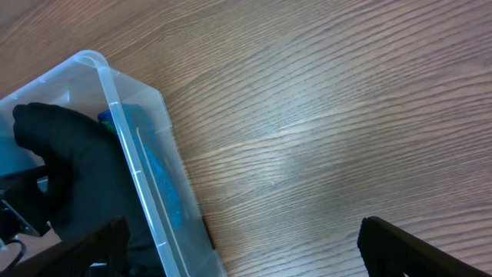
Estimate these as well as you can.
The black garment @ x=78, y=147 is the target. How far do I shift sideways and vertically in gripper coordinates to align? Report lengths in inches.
Move 8.3 inches to the left and 2.8 inches down.
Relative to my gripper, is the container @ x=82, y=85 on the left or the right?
Looks like left.
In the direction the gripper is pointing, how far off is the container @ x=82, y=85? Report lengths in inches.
The container @ x=82, y=85: 10.2 inches.
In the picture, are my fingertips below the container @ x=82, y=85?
Yes.
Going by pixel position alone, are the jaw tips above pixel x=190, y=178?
No.
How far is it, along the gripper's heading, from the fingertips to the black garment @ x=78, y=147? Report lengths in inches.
8.1 inches ahead.
